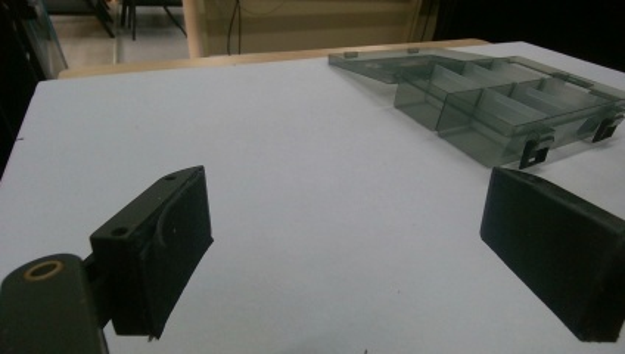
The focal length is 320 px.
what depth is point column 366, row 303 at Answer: Close to 6 inches.
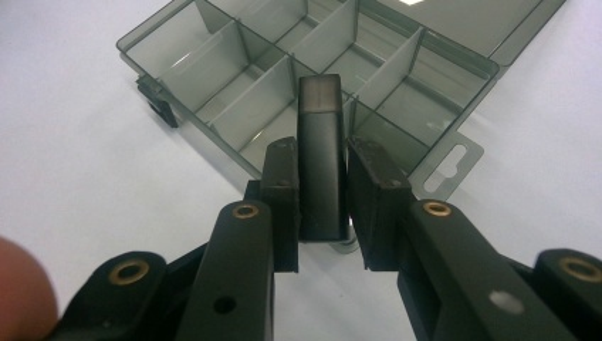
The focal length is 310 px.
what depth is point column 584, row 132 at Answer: Close to 7 inches.
